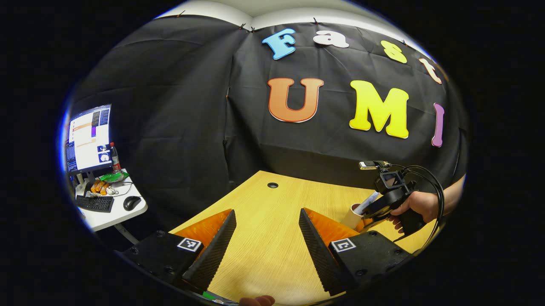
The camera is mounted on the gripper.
As seen in the photo, which lies farther from the camera: the cup at (352, 216) or point (339, 183)?
A. the cup at (352, 216)
B. point (339, 183)
B
How far away from the viewer does point (259, 206) sit?
A. 42.8 cm
B. 86.9 cm
C. 176.6 cm
A
depth of point (190, 182)
A. 59.6 cm
B. 98.4 cm
A
Out of point (239, 62) and point (348, 197), which is closer in?
A. point (348, 197)
B. point (239, 62)
A
I want to know how far point (330, 79) is from the camera.
A. 117.8 cm
B. 27.7 cm
C. 57.2 cm
D. 242.9 cm
C
